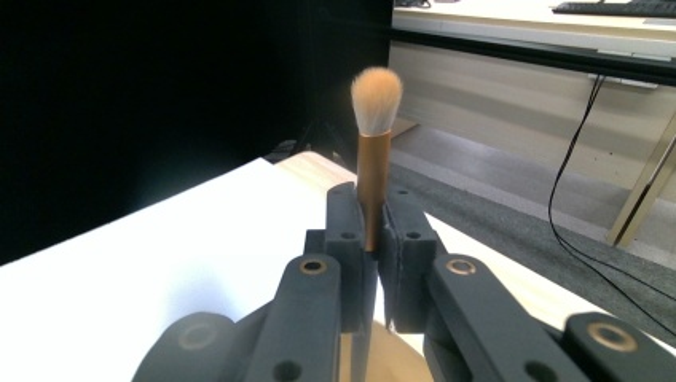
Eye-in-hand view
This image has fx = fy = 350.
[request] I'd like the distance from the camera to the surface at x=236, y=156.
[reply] Approximately 1.36m
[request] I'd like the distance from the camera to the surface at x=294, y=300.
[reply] Approximately 0.06m
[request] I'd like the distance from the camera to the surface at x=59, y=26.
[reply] Approximately 0.87m
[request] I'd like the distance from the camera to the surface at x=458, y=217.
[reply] Approximately 1.41m
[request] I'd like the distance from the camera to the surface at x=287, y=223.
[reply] Approximately 0.45m
